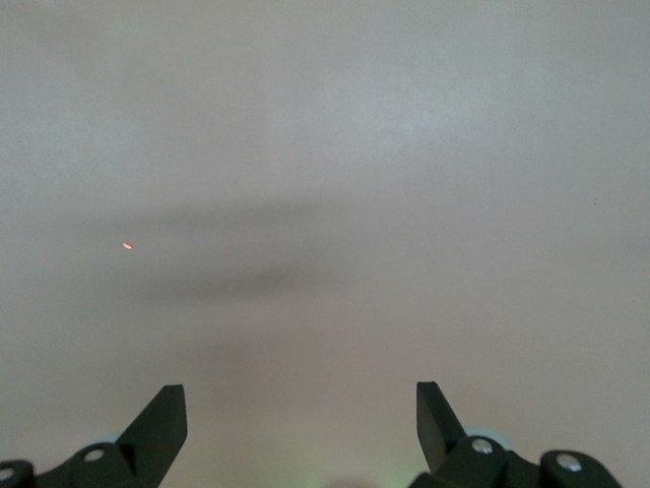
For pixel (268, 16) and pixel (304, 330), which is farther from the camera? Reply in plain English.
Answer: Between pixel (304, 330) and pixel (268, 16), the one that lies farther from the camera is pixel (304, 330).
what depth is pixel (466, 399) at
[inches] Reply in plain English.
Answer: Pixel (466, 399) is at a depth of 25.4 inches.
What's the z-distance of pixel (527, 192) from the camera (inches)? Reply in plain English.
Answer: Relative to the camera, pixel (527, 192) sits at a depth of 22.1 inches.
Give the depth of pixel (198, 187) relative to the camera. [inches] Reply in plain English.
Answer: Pixel (198, 187) appears at a camera distance of 22.7 inches.
